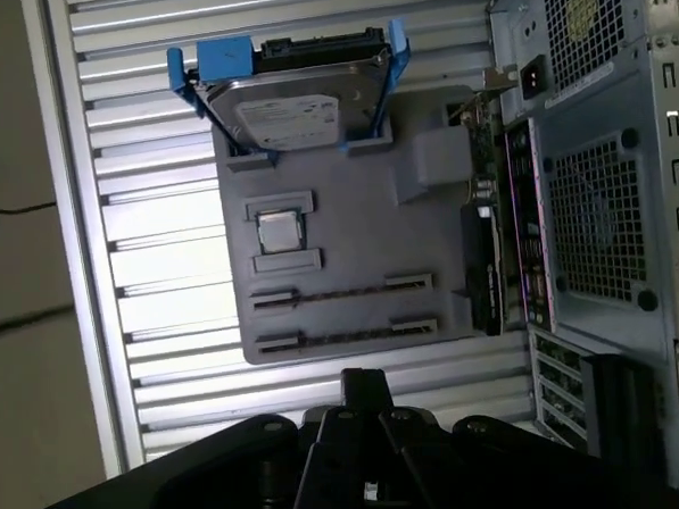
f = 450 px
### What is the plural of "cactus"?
The plural of "cactus" is "cacti" or "cactuses".

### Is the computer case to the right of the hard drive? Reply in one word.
Yes

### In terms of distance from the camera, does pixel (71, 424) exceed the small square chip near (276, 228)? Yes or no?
yes

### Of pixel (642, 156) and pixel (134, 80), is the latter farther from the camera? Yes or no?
yes

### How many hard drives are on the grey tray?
There is one hard drive on the grey tray.

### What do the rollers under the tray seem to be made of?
Shiny metal

